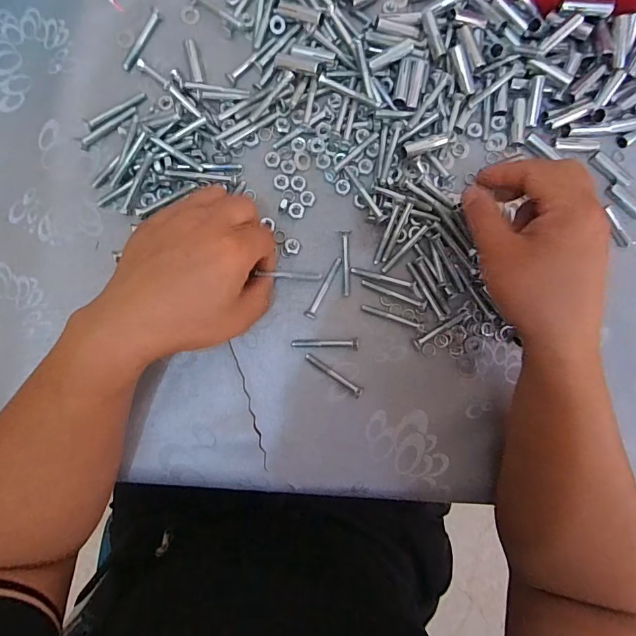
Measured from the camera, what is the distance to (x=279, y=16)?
350 millimetres

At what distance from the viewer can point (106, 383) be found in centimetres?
25.4

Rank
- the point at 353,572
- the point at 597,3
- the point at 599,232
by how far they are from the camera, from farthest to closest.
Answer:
1. the point at 353,572
2. the point at 597,3
3. the point at 599,232

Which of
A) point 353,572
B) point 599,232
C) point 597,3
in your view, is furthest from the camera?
point 353,572

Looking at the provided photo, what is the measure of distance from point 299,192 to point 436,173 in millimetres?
120

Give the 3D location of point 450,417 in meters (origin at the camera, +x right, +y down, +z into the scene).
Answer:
(0.113, 0.085, 0.352)

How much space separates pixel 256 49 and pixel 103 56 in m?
0.129

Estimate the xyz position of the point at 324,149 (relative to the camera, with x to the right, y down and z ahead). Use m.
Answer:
(0.006, -0.143, 0.351)

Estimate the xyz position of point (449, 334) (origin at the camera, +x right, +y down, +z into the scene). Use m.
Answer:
(0.111, 0.014, 0.349)

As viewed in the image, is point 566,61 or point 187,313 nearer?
point 187,313

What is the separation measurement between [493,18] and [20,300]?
0.461 metres

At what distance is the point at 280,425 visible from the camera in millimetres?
343

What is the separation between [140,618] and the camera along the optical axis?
439 millimetres

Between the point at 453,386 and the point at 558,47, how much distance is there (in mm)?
310

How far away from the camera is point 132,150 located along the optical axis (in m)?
0.325

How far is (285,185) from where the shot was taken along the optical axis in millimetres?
351

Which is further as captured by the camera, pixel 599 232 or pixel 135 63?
pixel 135 63

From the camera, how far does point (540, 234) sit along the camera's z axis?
10.16 inches

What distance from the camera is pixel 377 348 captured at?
0.352 m

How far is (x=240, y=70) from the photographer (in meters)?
0.352

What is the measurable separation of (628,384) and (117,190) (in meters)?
0.473

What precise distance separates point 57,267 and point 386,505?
462 mm
